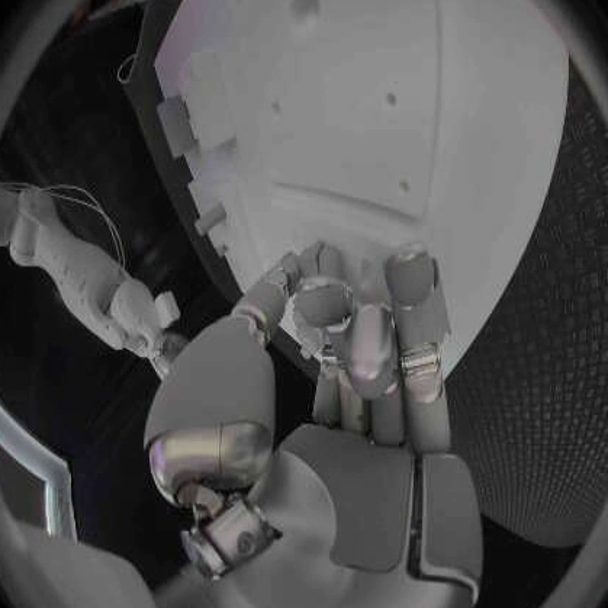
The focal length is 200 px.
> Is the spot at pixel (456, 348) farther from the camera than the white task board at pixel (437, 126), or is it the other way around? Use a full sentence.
Measured from the camera, the farther of the spot at pixel (456, 348) and the white task board at pixel (437, 126) is the spot at pixel (456, 348).
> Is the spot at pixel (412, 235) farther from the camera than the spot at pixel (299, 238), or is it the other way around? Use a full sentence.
Measured from the camera, the farther of the spot at pixel (412, 235) and the spot at pixel (299, 238) is the spot at pixel (299, 238).
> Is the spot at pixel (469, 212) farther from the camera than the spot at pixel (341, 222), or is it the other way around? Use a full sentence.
Measured from the camera, the farther of the spot at pixel (469, 212) and the spot at pixel (341, 222) is the spot at pixel (341, 222).
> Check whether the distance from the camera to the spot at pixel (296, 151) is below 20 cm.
yes
